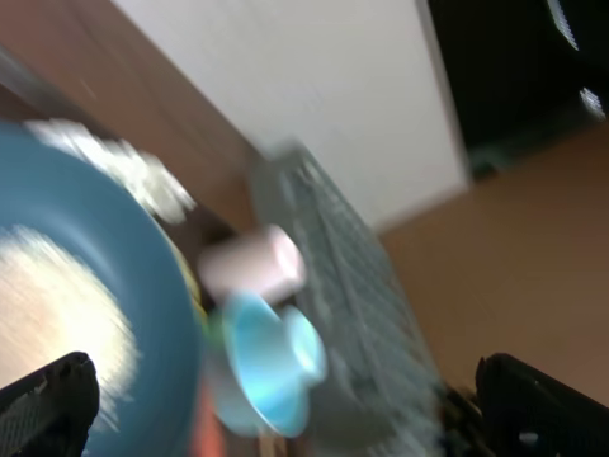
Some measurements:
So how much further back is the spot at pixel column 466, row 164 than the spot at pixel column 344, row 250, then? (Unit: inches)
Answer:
15.0 inches
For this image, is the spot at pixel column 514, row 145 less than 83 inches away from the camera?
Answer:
yep
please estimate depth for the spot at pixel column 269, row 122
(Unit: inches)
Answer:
30.1 inches
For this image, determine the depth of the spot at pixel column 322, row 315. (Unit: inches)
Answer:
20.4 inches
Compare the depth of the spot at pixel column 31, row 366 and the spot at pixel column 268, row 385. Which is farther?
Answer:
the spot at pixel column 268, row 385
